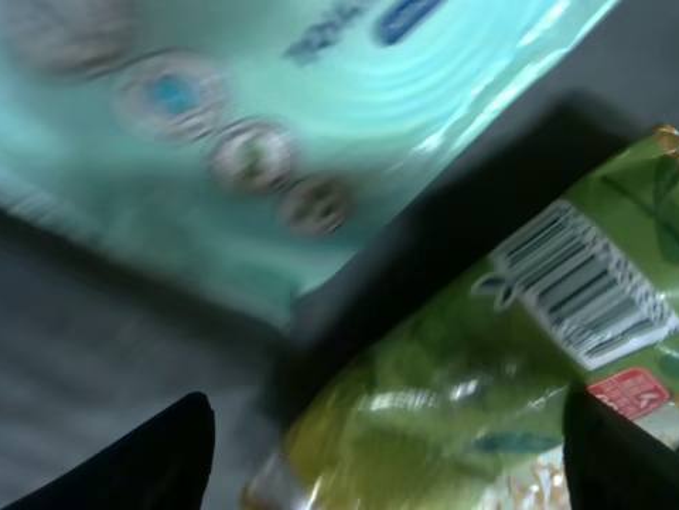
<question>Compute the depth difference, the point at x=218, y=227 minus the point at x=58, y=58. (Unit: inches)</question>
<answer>The gap is 0.8 inches.</answer>
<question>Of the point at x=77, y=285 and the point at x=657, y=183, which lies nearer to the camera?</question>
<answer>The closer one is the point at x=657, y=183.</answer>
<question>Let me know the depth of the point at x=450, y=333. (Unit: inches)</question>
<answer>3.6 inches, roughly.</answer>
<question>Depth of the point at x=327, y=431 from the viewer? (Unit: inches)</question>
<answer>I'd say 3.9 inches.</answer>
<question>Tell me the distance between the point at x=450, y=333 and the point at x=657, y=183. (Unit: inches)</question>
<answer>Roughly 2.0 inches.</answer>
